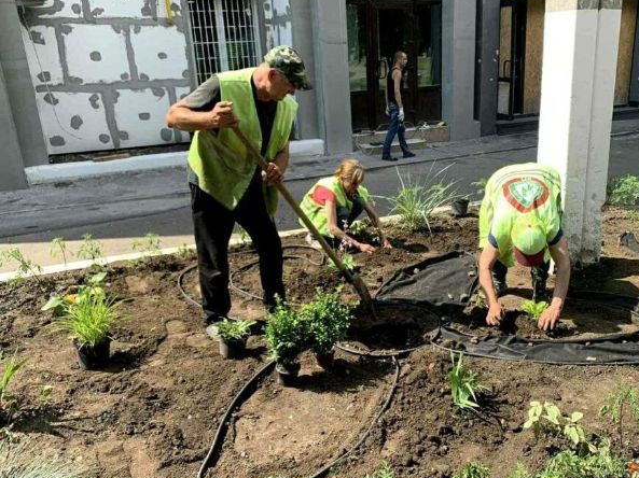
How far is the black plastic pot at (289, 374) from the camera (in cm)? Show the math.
Edges: (274, 369), (299, 369)
True size ≈ 14.1 cm
Apparent size = 299 - 274 = 25 px
Focal length ≈ 590 px
Depth = focal length · true size / apparent size = 590 · 14.1 / 25 = 332.8 cm
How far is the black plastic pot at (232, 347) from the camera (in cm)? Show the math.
Edges: (219, 348), (245, 348)
True size ≈ 16.1 cm
Apparent size = 245 - 219 = 26 px
Depth = focal length · true size / apparent size = 590 · 16.1 / 26 = 365.3 cm
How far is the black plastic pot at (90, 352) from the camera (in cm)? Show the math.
Edges: (73, 342), (110, 342)
True size ≈ 22.3 cm
Apparent size = 110 - 73 = 37 px
Depth = focal length · true size / apparent size = 590 · 22.3 / 37 = 355.6 cm
